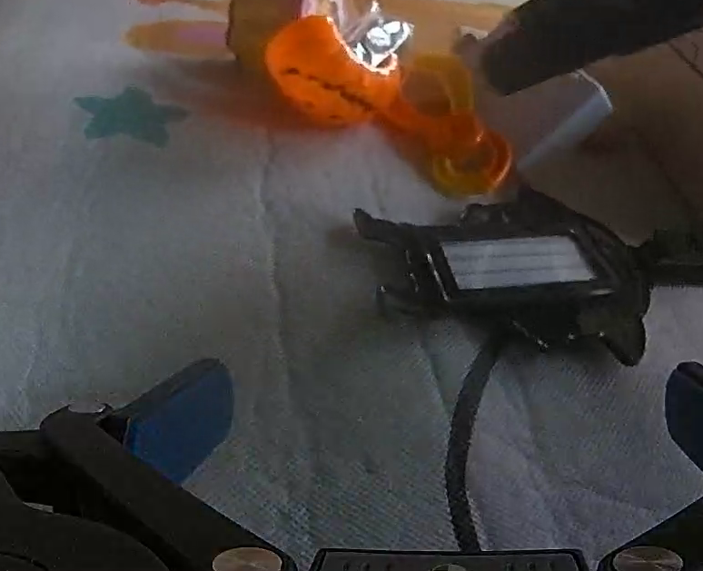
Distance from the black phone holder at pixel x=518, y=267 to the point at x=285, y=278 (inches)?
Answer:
2.9
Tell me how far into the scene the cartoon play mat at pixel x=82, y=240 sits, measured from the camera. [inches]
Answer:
7.5
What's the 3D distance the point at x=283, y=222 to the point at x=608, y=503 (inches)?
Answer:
5.1
